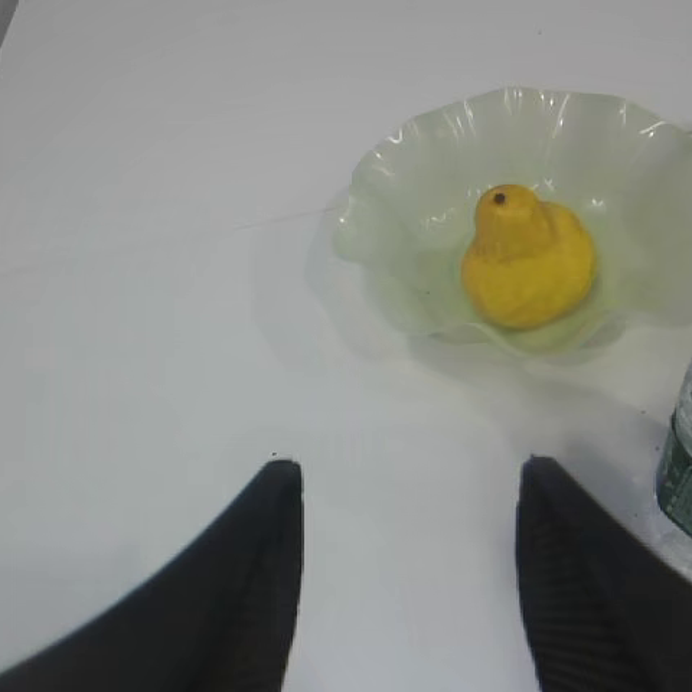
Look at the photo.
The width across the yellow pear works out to 0.069 meters.
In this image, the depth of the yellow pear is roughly 0.370 meters.
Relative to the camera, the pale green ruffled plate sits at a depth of 0.458 meters.
